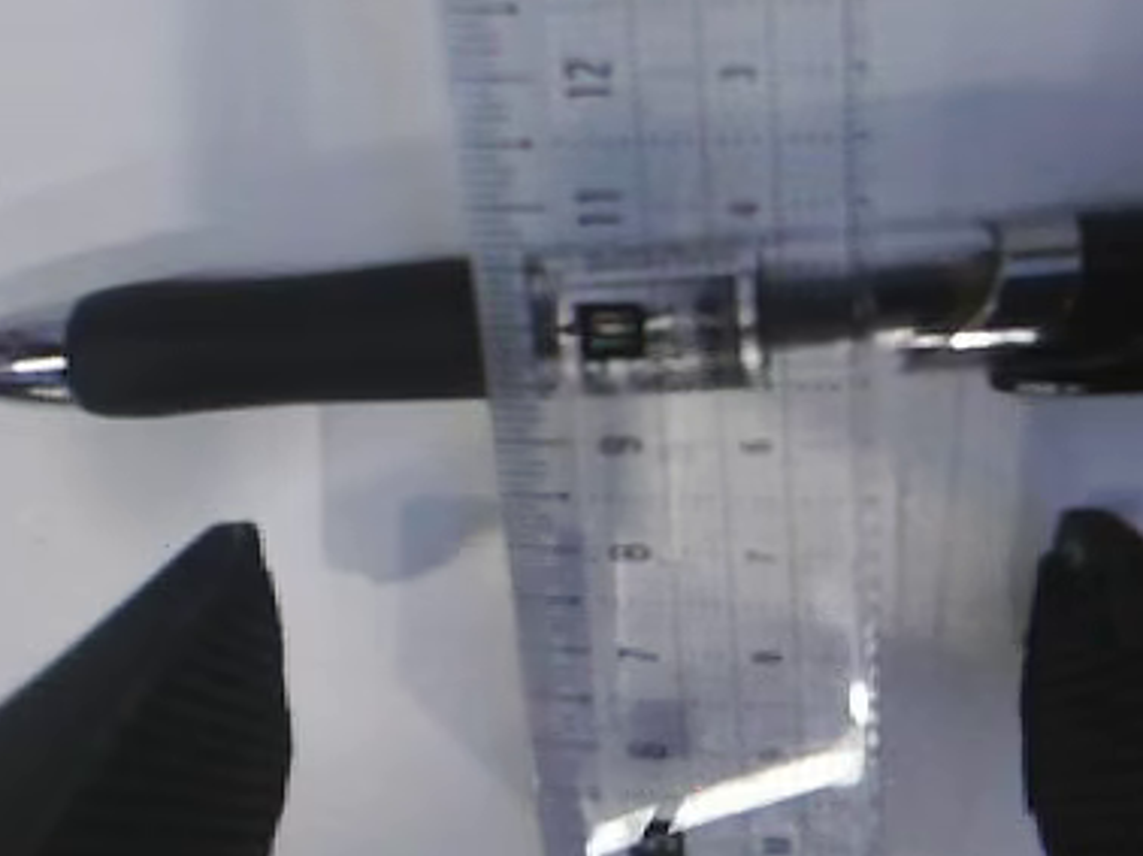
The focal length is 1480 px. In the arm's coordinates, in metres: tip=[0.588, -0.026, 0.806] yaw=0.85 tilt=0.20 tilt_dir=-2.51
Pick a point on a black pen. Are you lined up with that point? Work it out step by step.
Black pen: pixel (288, 337)
Spot straight below the gripper: (645, 559)
Offset right in the image ≈ -0.029 m
Offset up in the image ≈ 0.017 m
Image right, in the arm's axes = (cos(yaw), sin(yaw)) = (cos(0.85), sin(0.85)) = (0.660, 0.751)
Image up, in the arm's axes = (-sin(yaw), cos(yaw)) = (-0.751, 0.660)
Move = offset right * image right + offset up * image up = -0.029 * (0.660, 0.751) + 0.017 * (-0.751, 0.660) = (-0.032, -0.011) m
Goal = tip + move = (0.588, -0.026) + (-0.032, -0.011) = (0.556, -0.037) m
Distance to move = sqrt((-0.032)^2 + (-0.011)^2) = 0.034 m
Lined up (within 0.02 m)? 0.034 >= 0.02, so no
